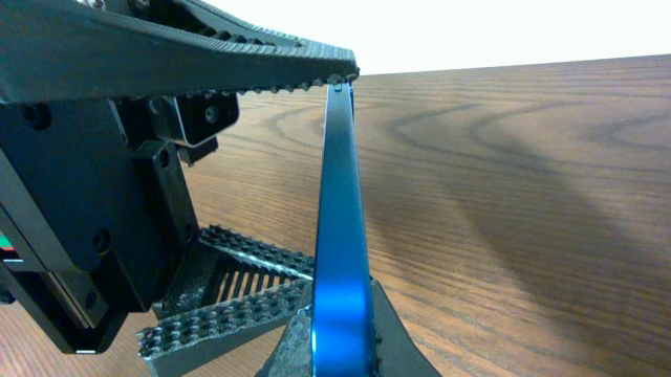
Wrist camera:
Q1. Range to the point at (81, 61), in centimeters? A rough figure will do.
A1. Close to 7 cm.

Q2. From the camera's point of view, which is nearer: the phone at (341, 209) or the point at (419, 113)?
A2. Going with the phone at (341, 209).

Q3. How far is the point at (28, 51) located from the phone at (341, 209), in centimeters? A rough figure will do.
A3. Looks like 7 cm.

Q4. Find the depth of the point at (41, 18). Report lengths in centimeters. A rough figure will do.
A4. I'd estimate 6 cm.

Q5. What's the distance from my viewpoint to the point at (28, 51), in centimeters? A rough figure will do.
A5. Roughly 6 cm from the viewpoint.

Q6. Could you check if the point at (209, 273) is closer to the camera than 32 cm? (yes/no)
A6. Yes.

